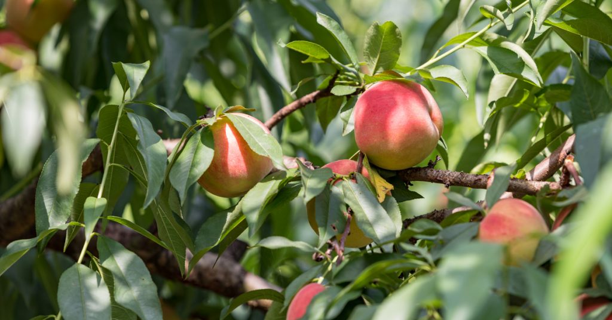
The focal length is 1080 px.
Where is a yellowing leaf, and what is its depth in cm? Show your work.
Pixel: (378, 181)
Edges: (363, 156), (385, 195)
Size in the image = sqrt((385 - 363)^2 + (195 - 156)^2) = 45 px
Physical size ≈ 3.7 cm
Depth = focal length * physical size / size in the image = 1080 * 3.7 / 45 = 88.8 cm
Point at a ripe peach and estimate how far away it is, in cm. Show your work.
Pixel: (397, 123)
Edges: (396, 169), (398, 79)
Size in the image = sqrt((398 - 396)^2 + (169 - 79)^2) = 90 px
Physical size ≈ 7.5 cm
Depth = focal length * physical size / size in the image = 1080 * 7.5 / 90 = 90.0 cm
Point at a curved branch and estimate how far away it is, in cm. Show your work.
Pixel: (531, 177)
Edges: (404, 227), (572, 149)
Size in the image = sqrt((572 - 404)^2 + (227 - 149)^2) = 185 px
Physical size ≈ 15.4 cm
Depth = focal length * physical size / size in the image = 1080 * 15.4 / 185 = 89.9 cm
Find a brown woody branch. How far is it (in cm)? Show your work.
Pixel: (473, 180)
Edges: (398, 172), (560, 189)
Size in the image = sqrt((560 - 398)^2 + (189 - 172)^2) = 163 px
Physical size ≈ 13.4 cm
Depth = focal length * physical size / size in the image = 1080 * 13.4 / 163 = 88.8 cm
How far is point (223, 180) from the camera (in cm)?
89.6
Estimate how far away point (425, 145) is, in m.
0.901
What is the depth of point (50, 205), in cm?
85.8
